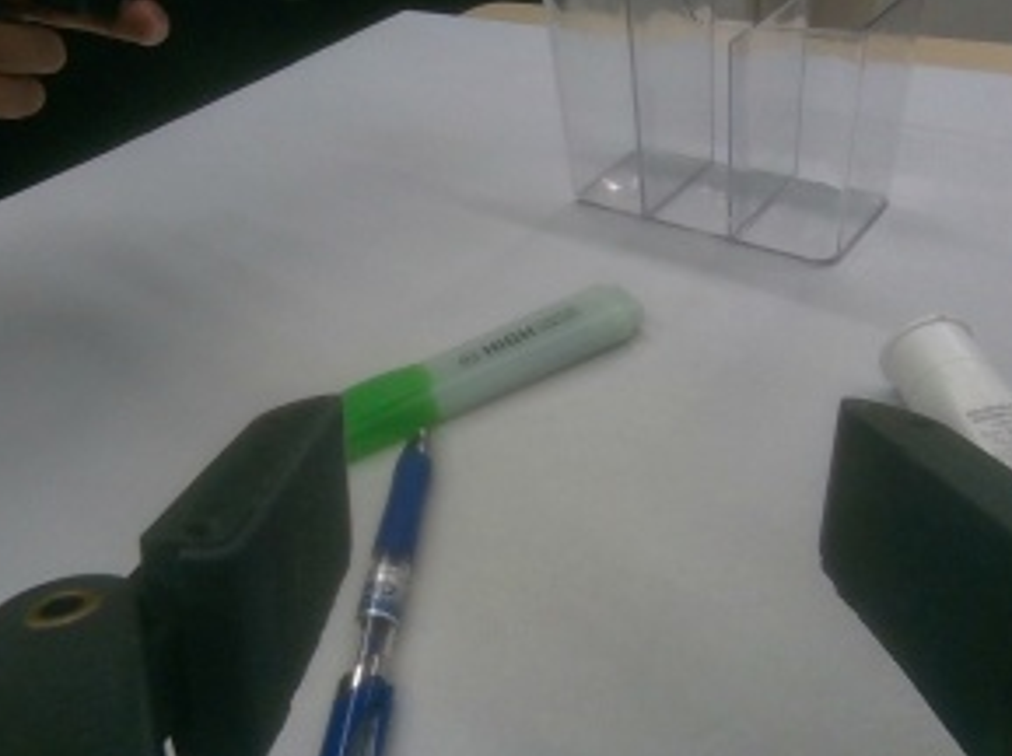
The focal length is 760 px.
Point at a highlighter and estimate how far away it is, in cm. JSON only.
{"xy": [418, 397], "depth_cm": 25.4}
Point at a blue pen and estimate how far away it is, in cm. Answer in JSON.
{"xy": [351, 750], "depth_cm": 17.3}
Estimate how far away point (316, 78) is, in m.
0.55
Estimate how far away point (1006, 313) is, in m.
0.25
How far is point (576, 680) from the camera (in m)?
0.18
